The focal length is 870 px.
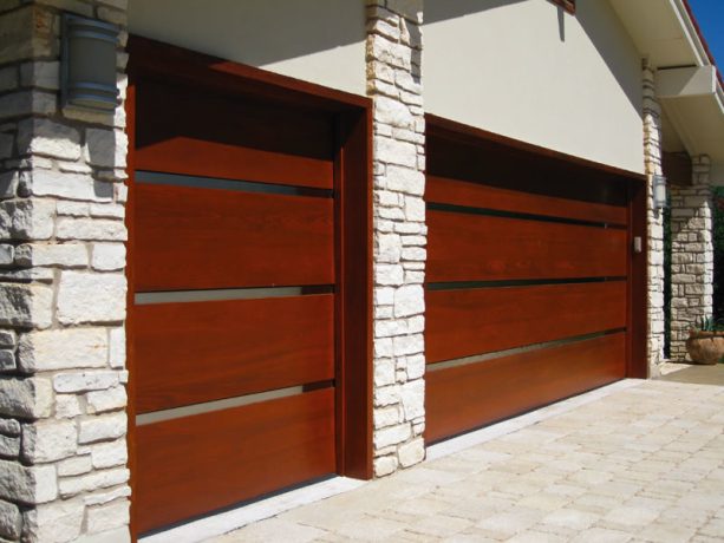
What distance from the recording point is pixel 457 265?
727 cm

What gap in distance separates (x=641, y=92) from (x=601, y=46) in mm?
1342

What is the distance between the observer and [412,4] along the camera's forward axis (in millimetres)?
6219

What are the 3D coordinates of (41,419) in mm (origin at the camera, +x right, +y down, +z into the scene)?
(-1345, 623, 3645)

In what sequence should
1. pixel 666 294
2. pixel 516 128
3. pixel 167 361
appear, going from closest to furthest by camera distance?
pixel 167 361
pixel 516 128
pixel 666 294

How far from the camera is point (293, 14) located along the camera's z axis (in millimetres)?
5273

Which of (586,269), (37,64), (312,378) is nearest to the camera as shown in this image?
(37,64)

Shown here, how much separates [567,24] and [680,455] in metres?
4.69

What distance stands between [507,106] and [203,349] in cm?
409

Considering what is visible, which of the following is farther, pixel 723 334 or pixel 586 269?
pixel 723 334

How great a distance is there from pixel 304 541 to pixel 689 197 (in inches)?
422

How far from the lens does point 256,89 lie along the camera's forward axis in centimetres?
509

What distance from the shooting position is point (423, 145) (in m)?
6.32

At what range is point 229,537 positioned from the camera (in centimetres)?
455

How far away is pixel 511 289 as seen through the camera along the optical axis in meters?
8.13

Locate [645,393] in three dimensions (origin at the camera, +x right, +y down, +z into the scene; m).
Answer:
(3.16, 1.36, 9.67)

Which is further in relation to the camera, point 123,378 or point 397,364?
point 397,364

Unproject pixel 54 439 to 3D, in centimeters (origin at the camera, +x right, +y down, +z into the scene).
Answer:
(-130, 71, 368)

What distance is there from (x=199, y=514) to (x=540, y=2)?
5.98m

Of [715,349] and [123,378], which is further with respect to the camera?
[715,349]

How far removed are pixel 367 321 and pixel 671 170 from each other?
853cm

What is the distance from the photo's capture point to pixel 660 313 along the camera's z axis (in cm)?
1112

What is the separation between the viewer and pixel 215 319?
4.96m
